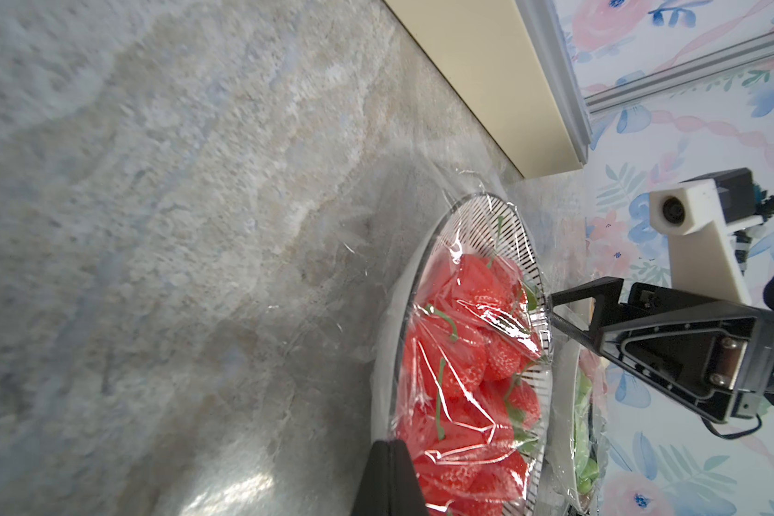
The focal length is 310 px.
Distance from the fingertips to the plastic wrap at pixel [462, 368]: 0.06 m.
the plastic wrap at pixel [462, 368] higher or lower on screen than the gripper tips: Higher.
